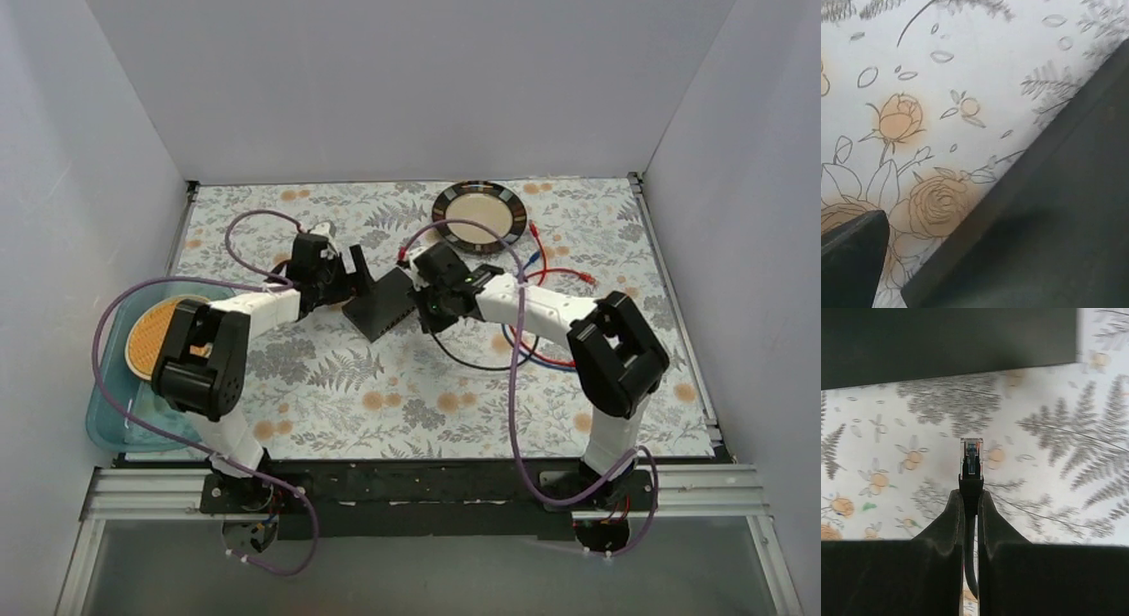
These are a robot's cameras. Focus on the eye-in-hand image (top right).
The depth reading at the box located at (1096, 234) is 18.2 cm.
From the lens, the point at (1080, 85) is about 20.2 cm away.
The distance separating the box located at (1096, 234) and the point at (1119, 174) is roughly 2.8 cm.
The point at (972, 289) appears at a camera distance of 16.5 cm.
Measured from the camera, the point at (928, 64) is 17.8 cm away.
